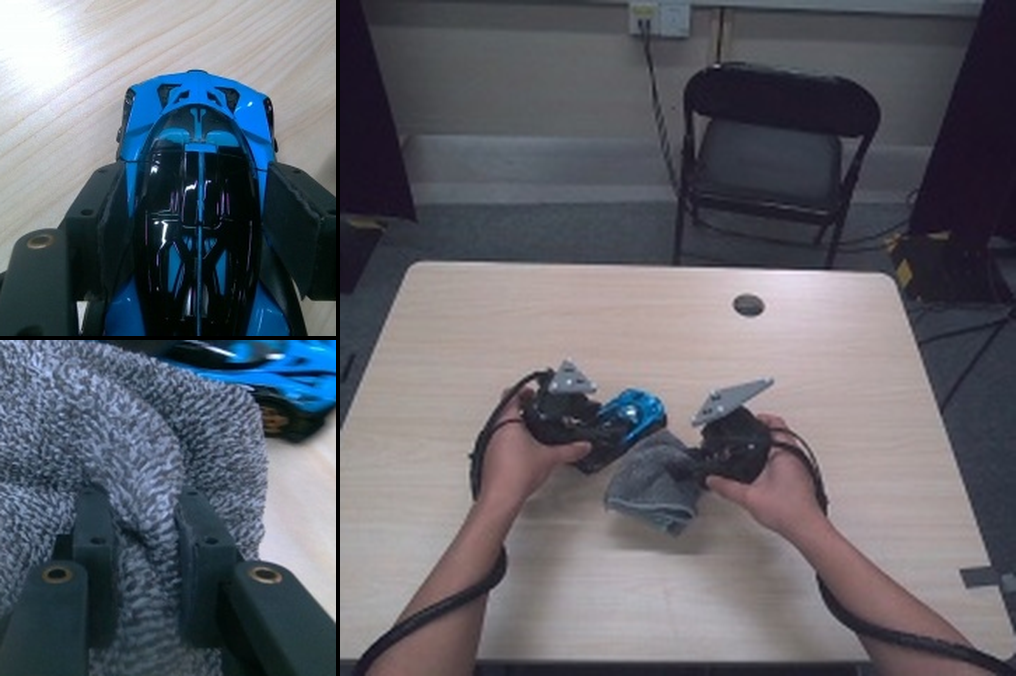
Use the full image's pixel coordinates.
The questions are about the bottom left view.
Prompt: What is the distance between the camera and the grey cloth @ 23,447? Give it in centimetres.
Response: 8.3cm

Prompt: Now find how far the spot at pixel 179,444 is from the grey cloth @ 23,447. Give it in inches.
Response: 1.4in

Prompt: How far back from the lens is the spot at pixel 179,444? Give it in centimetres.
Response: 9.2cm

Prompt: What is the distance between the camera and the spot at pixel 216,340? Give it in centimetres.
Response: 16.6cm

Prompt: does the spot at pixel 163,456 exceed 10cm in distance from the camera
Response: no

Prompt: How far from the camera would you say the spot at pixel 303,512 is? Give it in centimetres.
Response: 16.7cm

